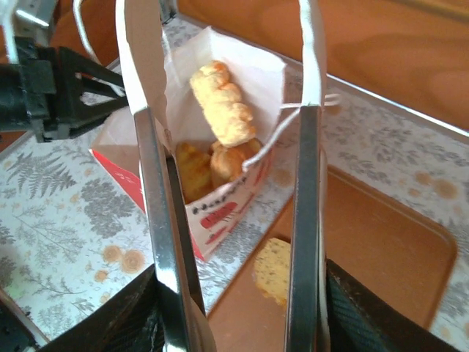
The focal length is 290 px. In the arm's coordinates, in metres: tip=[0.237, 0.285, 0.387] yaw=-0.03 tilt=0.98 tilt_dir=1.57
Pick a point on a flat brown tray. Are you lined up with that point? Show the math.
Flat brown tray: at (374, 234)
Where the gripper would land if lowered vertically: (253, 323)
Error right in the picture ≈ 0.207 m
Error up in the picture ≈ 0.129 m
Picture right, in the arm's axes = (cos(yaw), sin(yaw)) = (cos(-0.03), sin(-0.03)) = (1.000, -0.030)
Picture up, in the arm's axes = (-sin(yaw), cos(yaw)) = (0.030, 1.000)
Move = error right × picture right + error up × picture up = 0.207 × (1.000, -0.030) + 0.129 × (0.030, 1.000) = (0.211, 0.123) m
Target = tip + move = (0.237, 0.285) + (0.211, 0.123) = (0.448, 0.408) m
Distance to move = √(0.211² + 0.123²) = 0.244 m
Lined up (within 0.02 m)? 0.244 ≥ 0.02, so no
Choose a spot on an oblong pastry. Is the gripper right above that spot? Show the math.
Oblong pastry: at (223, 111)
Where the gripper would land if lowered vertically: (253, 323)
Error right in the picture ≈ -0.025 m
Error up in the picture ≈ 0.221 m
Picture right, in the arm's axes = (cos(yaw), sin(yaw)) = (cos(-0.03), sin(-0.03)) = (1.000, -0.030)
Picture up, in the arm's axes = (-sin(yaw), cos(yaw)) = (0.030, 1.000)
Move = error right × picture right + error up × picture up = -0.025 × (1.000, -0.030) + 0.221 × (0.030, 1.000) = (-0.018, 0.222) m
Target = tip + move = (0.237, 0.285) + (-0.018, 0.222) = (0.219, 0.507) m
Distance to move = √((-0.018)² + 0.222²) = 0.223 m
Lined up (within 0.02 m)? 0.223 ≥ 0.02, so no
